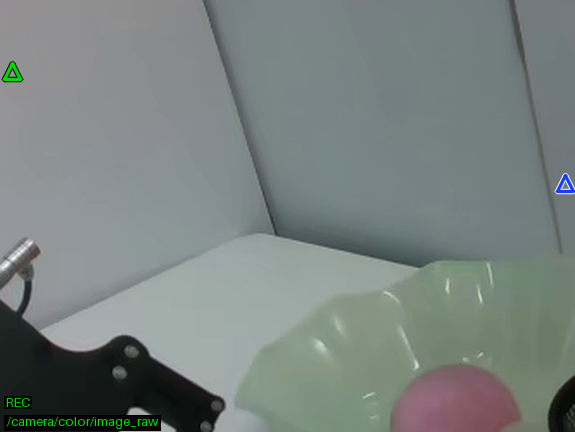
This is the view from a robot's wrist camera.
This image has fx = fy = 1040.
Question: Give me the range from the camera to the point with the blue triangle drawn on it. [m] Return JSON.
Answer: {"value_m": 0.644}

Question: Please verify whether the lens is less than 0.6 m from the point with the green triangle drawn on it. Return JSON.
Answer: {"value": false}

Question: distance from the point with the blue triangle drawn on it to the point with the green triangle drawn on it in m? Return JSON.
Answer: {"value_m": 0.461}

